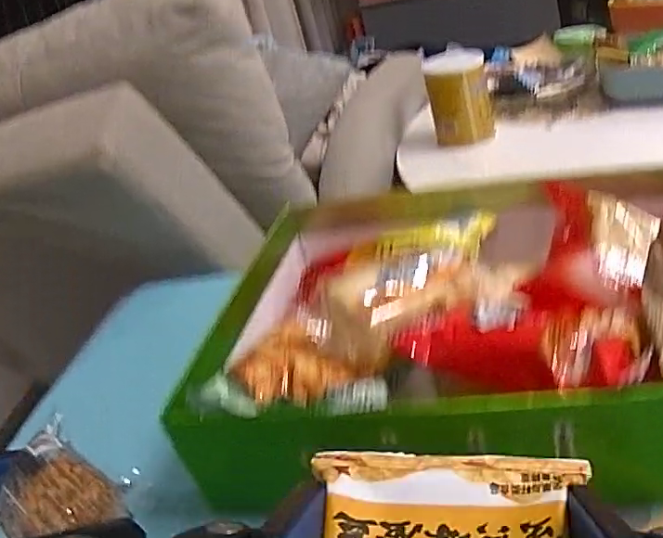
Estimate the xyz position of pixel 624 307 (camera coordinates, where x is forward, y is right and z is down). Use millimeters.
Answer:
(309, 139, 17)

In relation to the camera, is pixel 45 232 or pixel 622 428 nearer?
pixel 622 428

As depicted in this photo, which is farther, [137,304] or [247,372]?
[137,304]

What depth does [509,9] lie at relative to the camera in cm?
214.1

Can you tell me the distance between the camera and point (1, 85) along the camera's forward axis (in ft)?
1.926

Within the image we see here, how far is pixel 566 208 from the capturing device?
0.378 meters

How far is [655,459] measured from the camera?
0.248 m

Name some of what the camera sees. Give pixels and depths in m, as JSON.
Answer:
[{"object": "orange tissue box", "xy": [656, 9], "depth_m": 1.020}, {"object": "beige sofa", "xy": [67, 163], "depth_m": 0.496}, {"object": "yellow canister", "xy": [459, 97], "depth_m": 0.870}, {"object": "grey-blue basket", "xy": [652, 79], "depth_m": 0.857}]

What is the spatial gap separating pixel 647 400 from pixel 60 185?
44.6cm

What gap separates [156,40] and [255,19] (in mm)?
1827

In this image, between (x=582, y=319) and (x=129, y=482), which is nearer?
(x=582, y=319)

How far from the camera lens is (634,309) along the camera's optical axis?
0.309 metres

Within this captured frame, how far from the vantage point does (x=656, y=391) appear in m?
0.233

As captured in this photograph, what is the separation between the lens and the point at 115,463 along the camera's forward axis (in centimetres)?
40.0

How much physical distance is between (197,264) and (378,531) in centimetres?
50.7

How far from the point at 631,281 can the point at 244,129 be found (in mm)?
412

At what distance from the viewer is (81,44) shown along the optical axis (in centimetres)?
56.3

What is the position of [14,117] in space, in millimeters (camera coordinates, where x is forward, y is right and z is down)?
(584, -298, -144)
